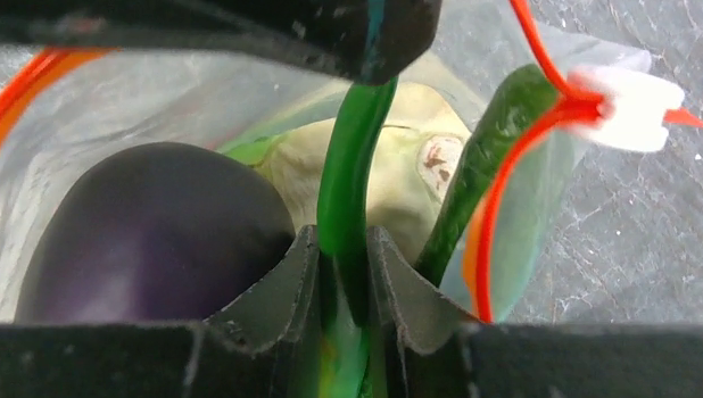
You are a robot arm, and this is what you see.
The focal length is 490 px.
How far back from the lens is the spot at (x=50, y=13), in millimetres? ~40 millimetres
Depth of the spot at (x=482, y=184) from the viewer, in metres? ~0.133 metres
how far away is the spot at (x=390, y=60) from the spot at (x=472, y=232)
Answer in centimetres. ~8.2 centimetres
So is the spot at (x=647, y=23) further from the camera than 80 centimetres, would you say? no
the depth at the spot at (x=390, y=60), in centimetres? ~7.0 centimetres
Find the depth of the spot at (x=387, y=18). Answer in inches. ~2.4 inches
